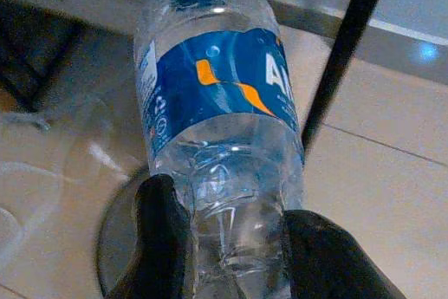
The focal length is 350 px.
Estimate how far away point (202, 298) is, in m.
0.10
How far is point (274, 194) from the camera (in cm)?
11.0
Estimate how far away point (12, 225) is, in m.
0.69
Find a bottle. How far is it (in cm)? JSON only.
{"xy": [221, 128], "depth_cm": 11.2}
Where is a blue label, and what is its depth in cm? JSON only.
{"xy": [219, 72], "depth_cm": 11.2}
